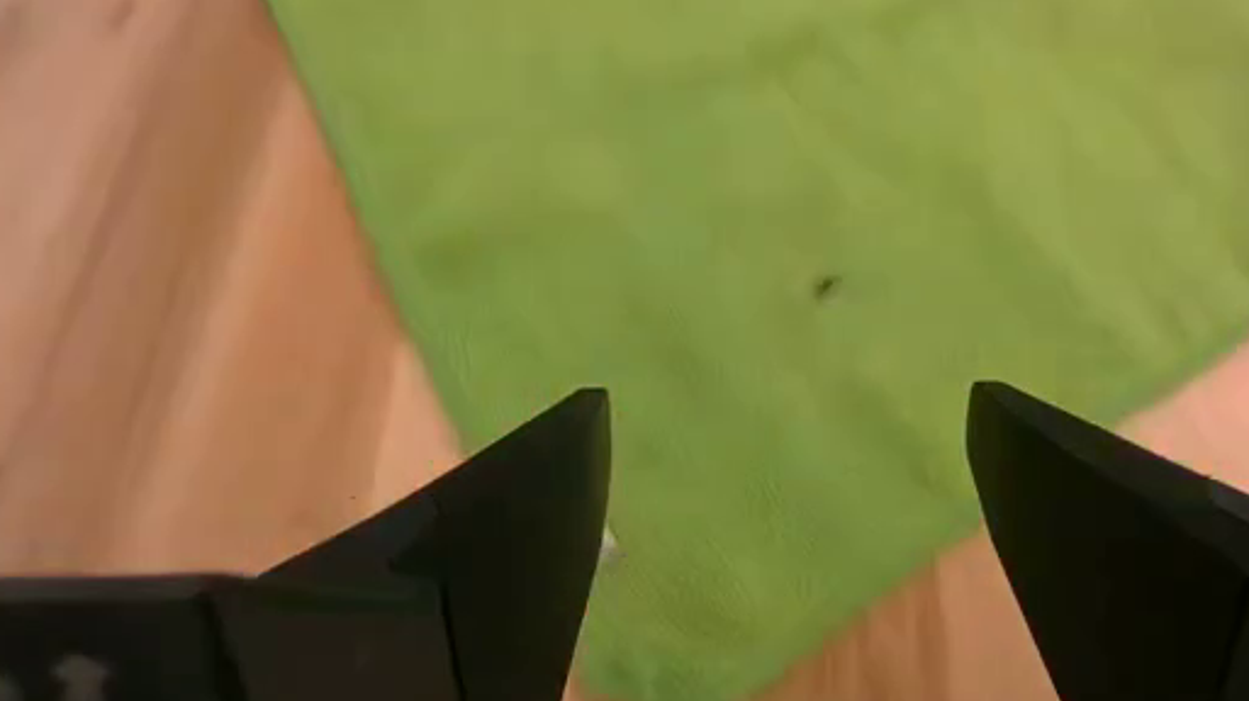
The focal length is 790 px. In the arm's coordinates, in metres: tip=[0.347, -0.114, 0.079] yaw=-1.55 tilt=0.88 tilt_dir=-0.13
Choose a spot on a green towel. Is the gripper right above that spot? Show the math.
Green towel: at (838, 125)
Spot straight below the gripper: (693, 546)
Offset right in the picture: about 0.045 m
Offset up in the picture: about 0.128 m
Picture right, in the arm's axes = (cos(yaw), sin(yaw)) = (cos(-1.55), sin(-1.55)) = (0.021, -1.000)
Picture up, in the arm's axes = (-sin(yaw), cos(yaw)) = (1.000, 0.021)
Move = offset right * picture right + offset up * picture up = 0.045 * (0.021, -1.000) + 0.128 * (1.000, 0.021) = (0.129, -0.042) m
Target = tip + move = (0.347, -0.114) + (0.129, -0.042) = (0.476, -0.156) m
Distance to move = sqrt(0.129^2 + (-0.042)^2) = 0.136 m
Lined up (within 0.02 m)? 0.136 >= 0.02, so no
